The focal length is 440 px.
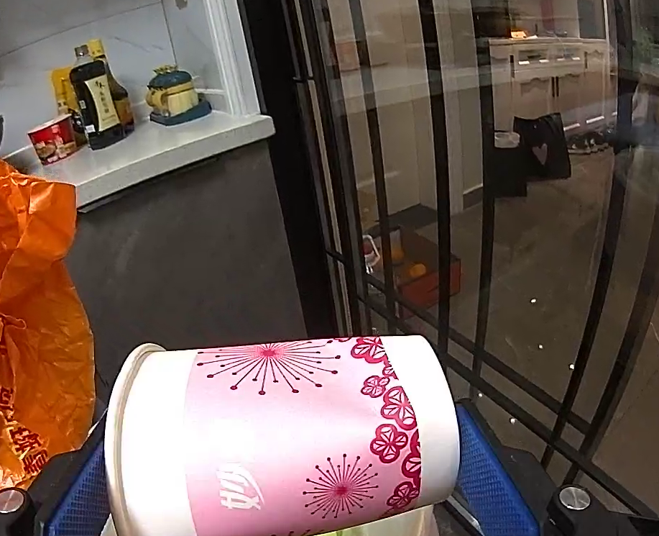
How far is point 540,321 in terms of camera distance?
52.6cm

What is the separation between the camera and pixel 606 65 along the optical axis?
31.6 centimetres

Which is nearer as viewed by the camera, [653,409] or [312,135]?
[653,409]

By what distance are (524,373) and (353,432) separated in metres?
0.573

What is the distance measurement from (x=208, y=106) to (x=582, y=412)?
1.027 metres

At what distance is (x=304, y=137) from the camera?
3.077 feet

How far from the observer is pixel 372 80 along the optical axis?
63.3 cm

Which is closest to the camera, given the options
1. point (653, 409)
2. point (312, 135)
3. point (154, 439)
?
point (154, 439)

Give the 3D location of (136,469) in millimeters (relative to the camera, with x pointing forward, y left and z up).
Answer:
(85, 42, -44)

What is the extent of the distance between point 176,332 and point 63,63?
86.1 centimetres

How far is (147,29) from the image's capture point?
3.714ft

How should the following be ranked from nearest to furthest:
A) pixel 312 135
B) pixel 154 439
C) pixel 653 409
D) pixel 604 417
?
pixel 154 439
pixel 653 409
pixel 604 417
pixel 312 135

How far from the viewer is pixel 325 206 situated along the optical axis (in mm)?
1033

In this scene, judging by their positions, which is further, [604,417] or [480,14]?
[604,417]

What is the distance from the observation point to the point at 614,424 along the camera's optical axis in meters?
0.465

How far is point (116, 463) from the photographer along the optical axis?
85mm

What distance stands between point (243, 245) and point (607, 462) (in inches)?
31.44

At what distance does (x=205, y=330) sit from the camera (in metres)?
0.975

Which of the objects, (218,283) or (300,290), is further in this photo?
(300,290)

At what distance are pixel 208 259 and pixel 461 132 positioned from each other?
0.590 metres

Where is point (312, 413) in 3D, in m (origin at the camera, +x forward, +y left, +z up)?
(0.099, 0.004, -0.033)

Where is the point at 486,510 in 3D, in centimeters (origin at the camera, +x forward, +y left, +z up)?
(8.5, -3.6, -5.3)
